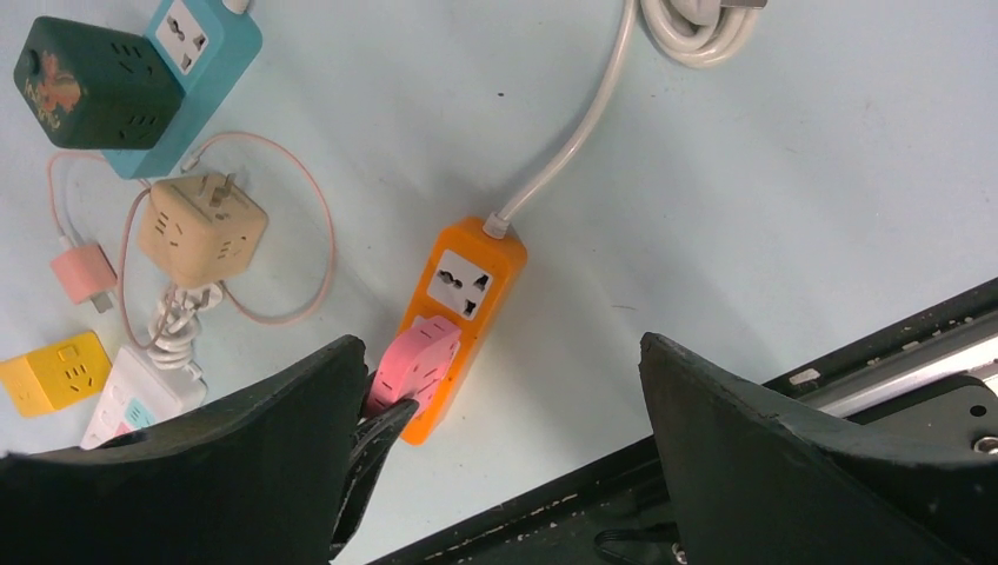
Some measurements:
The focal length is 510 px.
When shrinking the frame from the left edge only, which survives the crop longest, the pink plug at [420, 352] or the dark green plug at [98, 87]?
the pink plug
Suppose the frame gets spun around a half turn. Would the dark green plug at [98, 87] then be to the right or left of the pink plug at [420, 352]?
right
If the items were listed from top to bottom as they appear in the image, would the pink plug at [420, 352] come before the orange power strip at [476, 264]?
no
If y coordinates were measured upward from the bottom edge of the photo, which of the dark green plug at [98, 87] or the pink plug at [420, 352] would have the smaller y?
the pink plug
